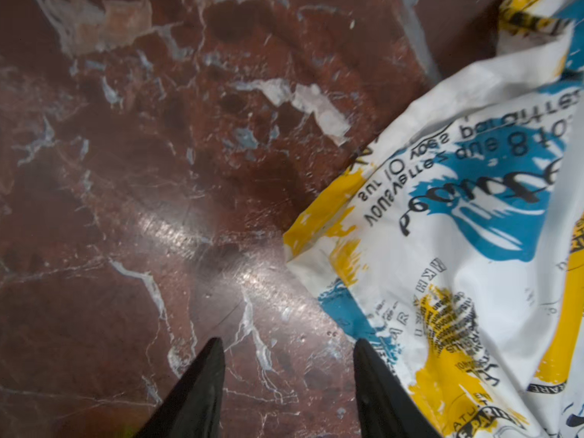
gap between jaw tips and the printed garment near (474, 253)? 10 centimeters
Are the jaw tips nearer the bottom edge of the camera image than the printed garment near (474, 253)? yes
